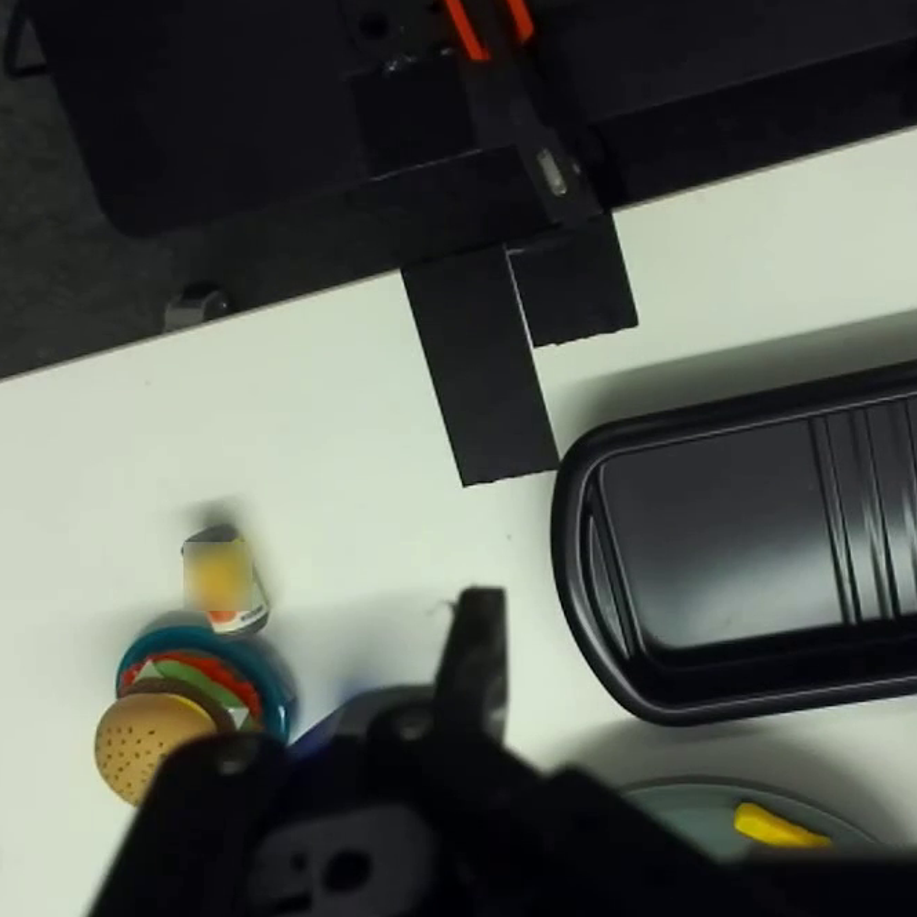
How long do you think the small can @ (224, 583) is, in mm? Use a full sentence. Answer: In the real world, the longest dimension of the small can @ (224, 583) is about 57mm.
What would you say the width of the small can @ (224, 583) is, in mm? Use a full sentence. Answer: The real width of the small can @ (224, 583) is roughly 34mm.
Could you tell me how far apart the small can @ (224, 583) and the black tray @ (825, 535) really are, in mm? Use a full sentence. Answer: Measured point to point, the small can @ (224, 583) and the black tray @ (825, 535) are 299mm apart.
